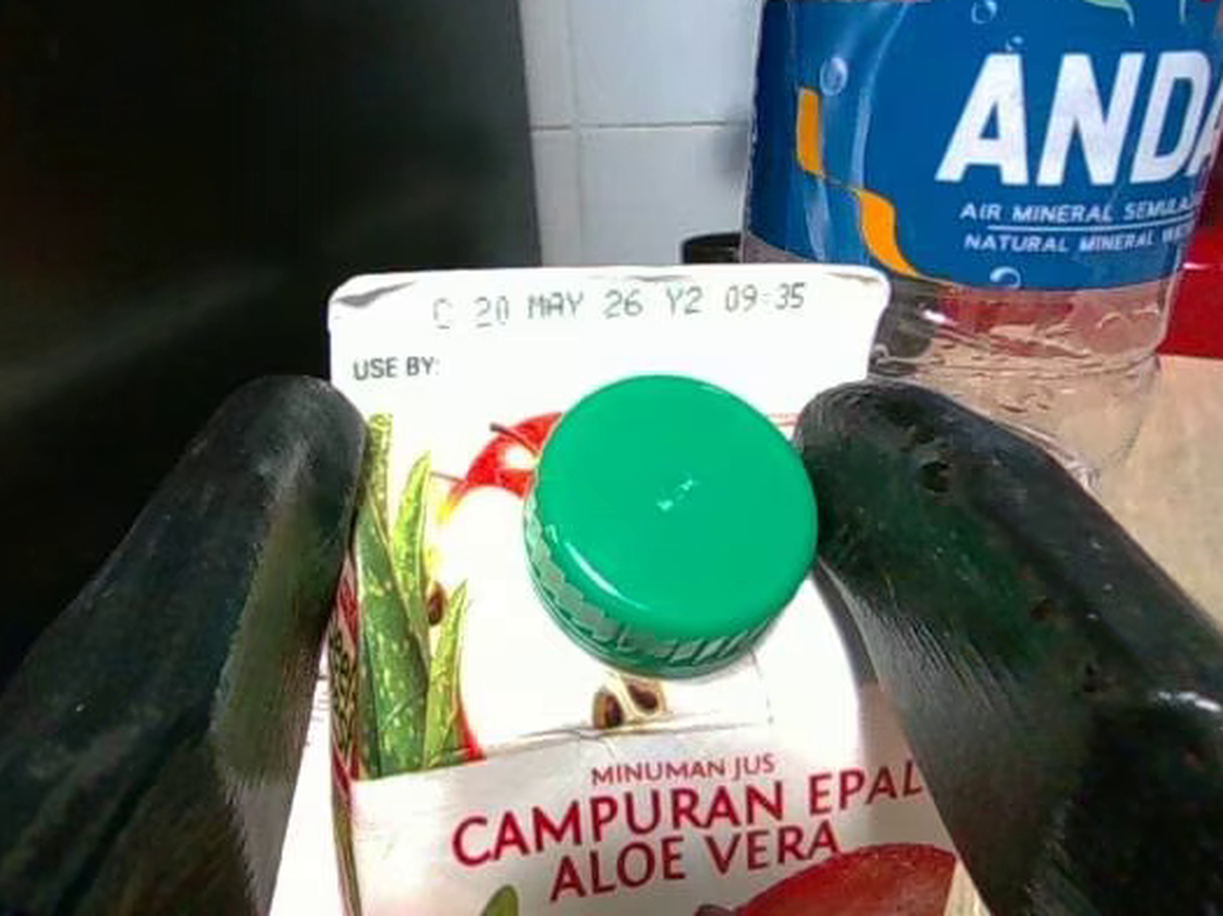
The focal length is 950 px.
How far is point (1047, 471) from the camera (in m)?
0.071
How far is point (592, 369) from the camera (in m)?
0.107
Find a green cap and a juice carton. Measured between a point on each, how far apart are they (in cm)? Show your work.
Green cap: pixel (669, 523), depth ≈ 8.9 cm
Juice carton: pixel (623, 733), depth ≈ 9.1 cm
Gap in the image plane ≈ 2.1 cm
Depth gap = 9.1 - 8.9 = 0.2 cm
Distance = sqrt(gap in the image plane^2 + depth gap^2) = sqrt(2.1^2 + 0.2^2) = 2.1 cm
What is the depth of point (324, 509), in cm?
8.8
